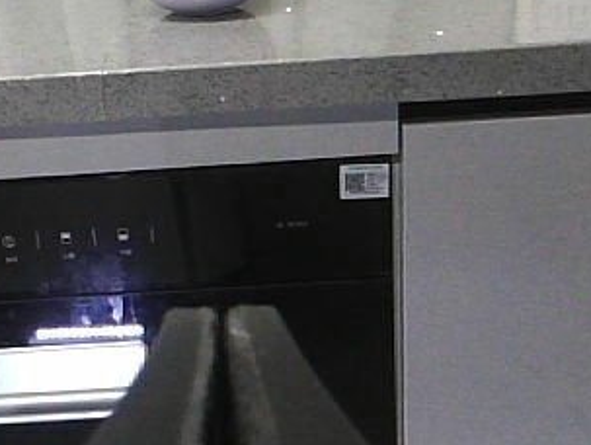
**Give me the range from the camera to pixel (433, 291).
1) 431 mm
2) 831 mm**
2) 831 mm

**What depth would a depth sensor at the camera report for pixel (268, 223)?
1) 397 mm
2) 802 mm
3) 196 mm**
2) 802 mm

**Less than 600 mm from the camera: is that where pixel (143, 213) is?
1) Yes
2) No**
2) No

